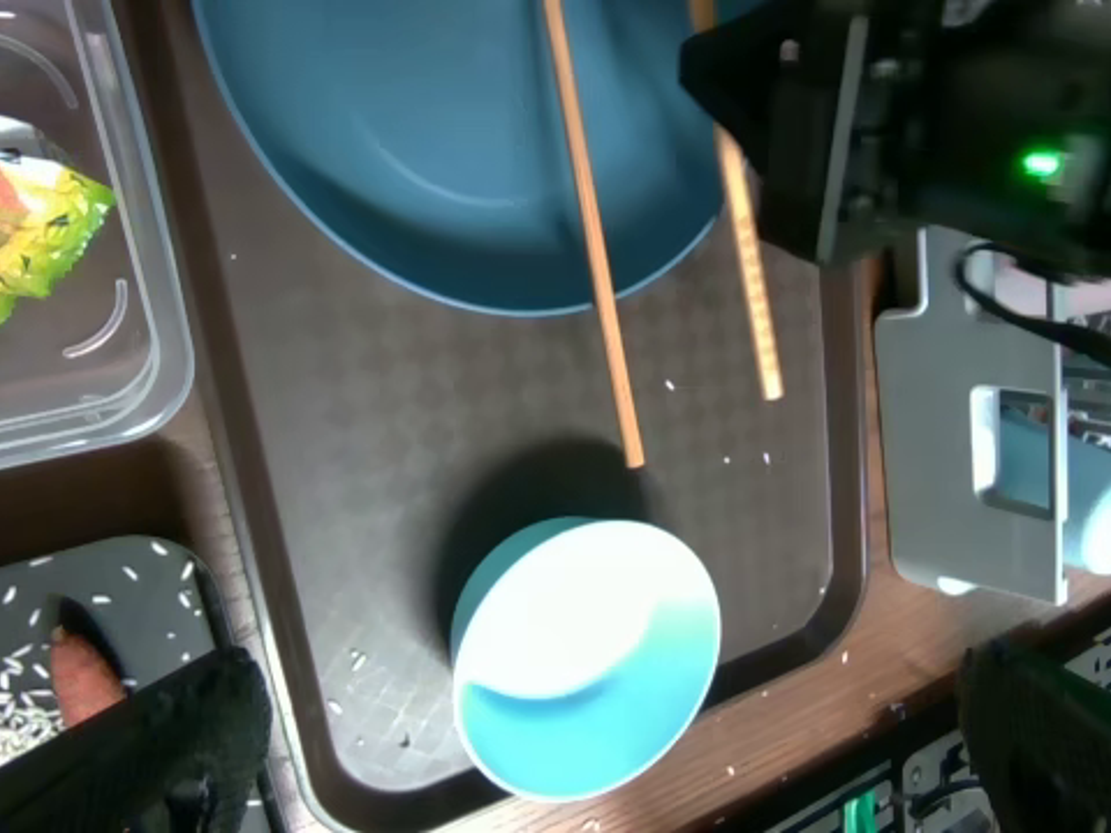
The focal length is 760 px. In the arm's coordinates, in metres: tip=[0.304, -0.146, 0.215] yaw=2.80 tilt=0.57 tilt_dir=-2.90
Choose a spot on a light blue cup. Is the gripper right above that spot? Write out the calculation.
Light blue cup: pixel (589, 605)
Where the gripper would land: (332, 426)
Gap right in the picture ≈ 0.107 m
Gap up in the picture ≈ -0.090 m
Picture right, in the arm's axes = (cos(yaw), sin(yaw)) = (cos(2.80), sin(2.80)) = (-0.942, 0.335)
Picture up, in the arm's axes = (-sin(yaw), cos(yaw)) = (-0.335, -0.942)
Move = gap right × picture right + gap up × picture up = 0.107 × (-0.942, 0.335) + (-0.090) × (-0.335, -0.942) = (-0.071, 0.121) m
New position = tip + move = (0.304, -0.146) + (-0.071, 0.121) = (0.233, -0.025) m
Length of the move = √((-0.071)² + 0.121²) = 0.140 m
Lined up (within 0.02 m)? 0.140 ≥ 0.02, so no
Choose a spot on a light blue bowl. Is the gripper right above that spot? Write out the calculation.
Light blue bowl: pixel (387, 93)
Where the gripper would land: (332, 426)
Gap right in the picture ≈ 0.023 m
Gap up in the picture ≈ 0.123 m
Picture right, in the arm's axes = (cos(yaw), sin(yaw)) = (cos(2.80), sin(2.80)) = (-0.942, 0.335)
Picture up, in the arm's axes = (-sin(yaw), cos(yaw)) = (-0.335, -0.942)
Move = gap right × picture right + gap up × picture up = 0.023 × (-0.942, 0.335) + 0.123 × (-0.335, -0.942) = (-0.063, -0.108) m
New position = tip + move = (0.304, -0.146) + (-0.063, -0.108) = (0.241, -0.254) m
Length of the move = √((-0.063)² + (-0.108)²) = 0.125 m
Lined up (within 0.02 m)? 0.125 ≥ 0.02, so no
